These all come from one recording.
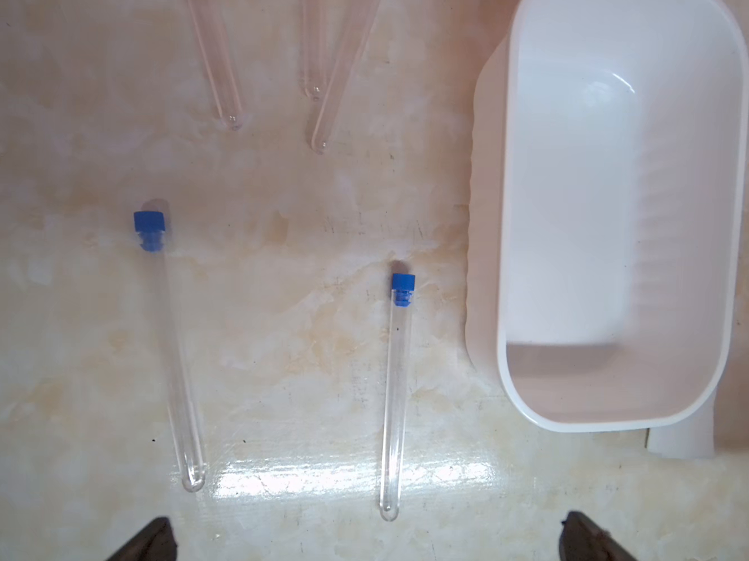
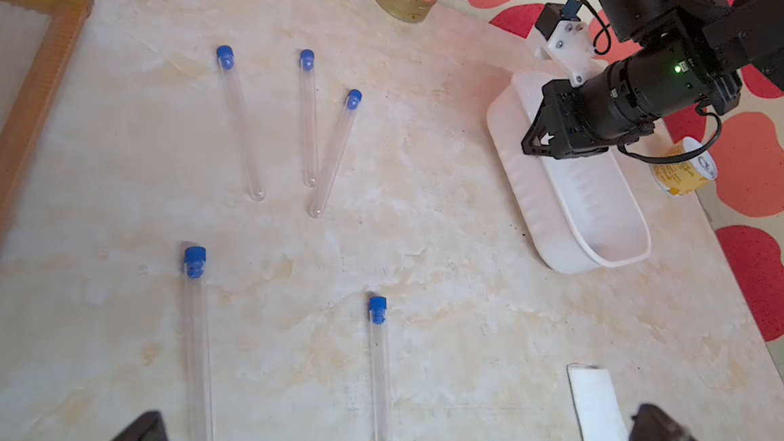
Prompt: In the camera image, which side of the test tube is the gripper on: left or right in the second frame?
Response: right

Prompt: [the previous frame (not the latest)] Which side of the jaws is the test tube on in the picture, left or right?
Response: left

